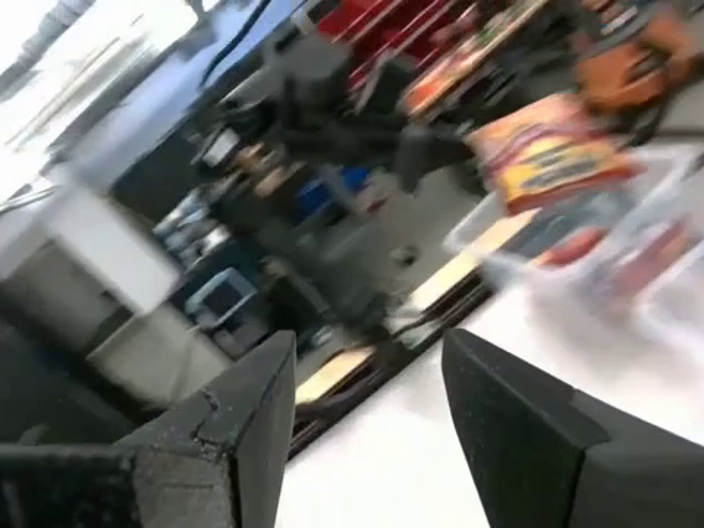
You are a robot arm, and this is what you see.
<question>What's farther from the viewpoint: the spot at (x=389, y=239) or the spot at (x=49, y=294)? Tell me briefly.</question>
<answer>That would be the spot at (x=49, y=294).</answer>
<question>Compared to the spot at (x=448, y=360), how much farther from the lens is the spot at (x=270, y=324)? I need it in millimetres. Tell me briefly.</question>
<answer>Around 2853 mm deeper.</answer>
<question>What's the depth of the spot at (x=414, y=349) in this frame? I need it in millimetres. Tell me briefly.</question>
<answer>Approximately 764 mm.</answer>
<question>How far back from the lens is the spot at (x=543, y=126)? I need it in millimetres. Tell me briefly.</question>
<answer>I'd estimate 484 mm.</answer>
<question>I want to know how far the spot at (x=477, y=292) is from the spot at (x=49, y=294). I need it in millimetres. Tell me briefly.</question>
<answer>approx 4972 mm</answer>
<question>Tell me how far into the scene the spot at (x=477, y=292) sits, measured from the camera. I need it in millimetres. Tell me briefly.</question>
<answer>Depth: 779 mm.</answer>
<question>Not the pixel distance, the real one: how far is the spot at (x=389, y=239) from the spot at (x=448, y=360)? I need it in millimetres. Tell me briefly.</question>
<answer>The distance is about 3338 mm.</answer>
